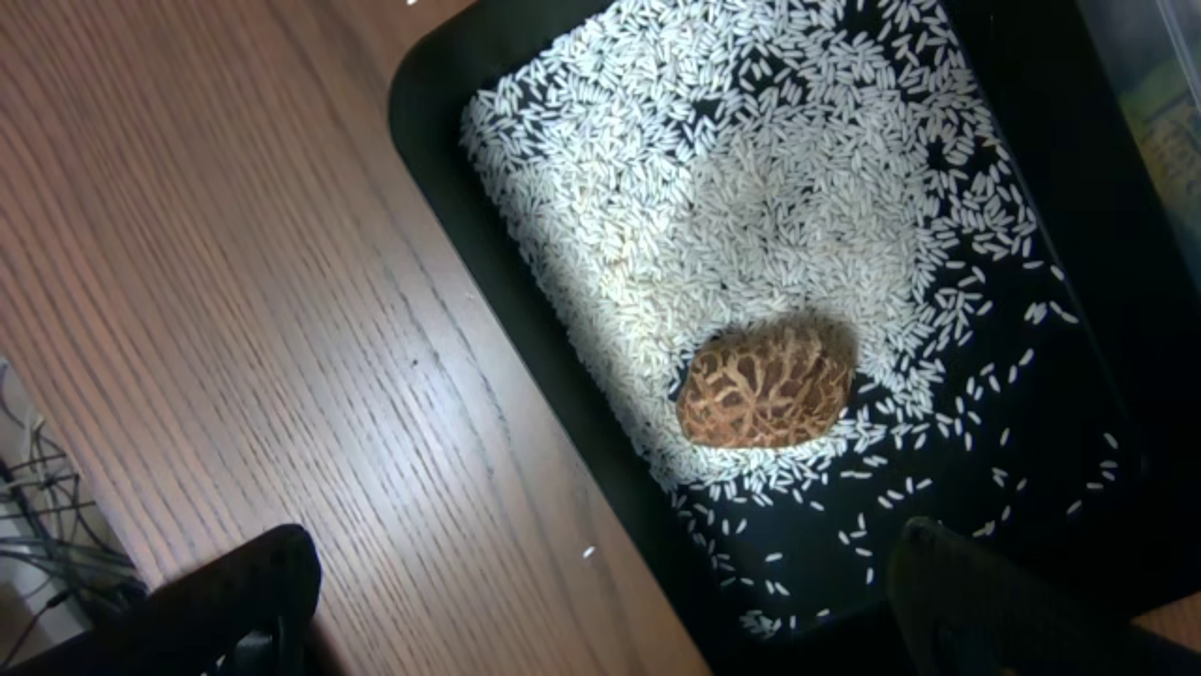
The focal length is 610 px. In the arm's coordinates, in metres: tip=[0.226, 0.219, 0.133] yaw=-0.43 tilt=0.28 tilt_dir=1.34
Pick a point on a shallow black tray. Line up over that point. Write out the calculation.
Shallow black tray: at (1119, 554)
Spot straight below the gripper: (623, 363)
Gap right in the image ≈ 0.185 m
Gap up in the image ≈ -0.066 m
Image right, in the arm's axes = (cos(yaw), sin(yaw)) = (cos(-0.43), sin(-0.43)) = (0.909, -0.417)
Image up, in the arm's axes = (-sin(yaw), cos(yaw)) = (0.417, 0.909)
Move = gap right · image right + gap up · image up = 0.185 · (0.909, -0.417) + (-0.066) · (0.417, 0.909) = (0.141, -0.137) m
New position = tip + move = (0.226, 0.219) + (0.141, -0.137) = (0.367, 0.082) m
Length of the move = √(0.141² + (-0.137)²) = 0.197 m
Lined up before moving (within 0.02 m)? 0.197 ≥ 0.02, so no
